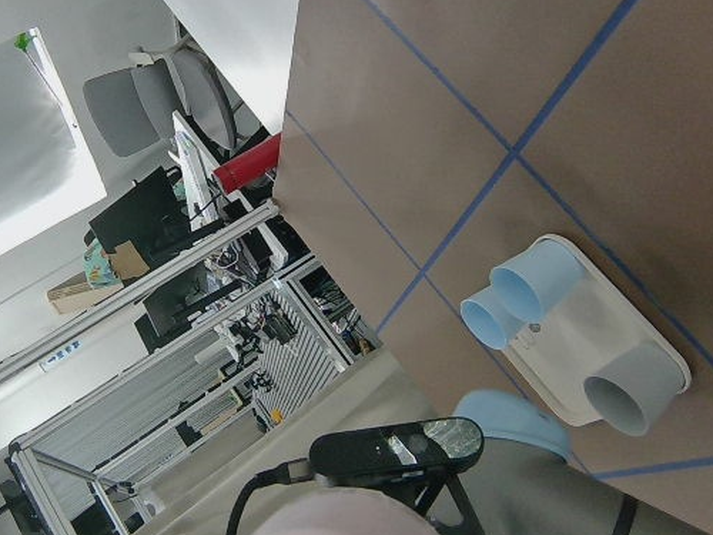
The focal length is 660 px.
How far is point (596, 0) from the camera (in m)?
0.563
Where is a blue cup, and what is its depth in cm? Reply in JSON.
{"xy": [539, 277], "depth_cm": 72.8}
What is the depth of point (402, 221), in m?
1.085
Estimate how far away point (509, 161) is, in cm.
77.3
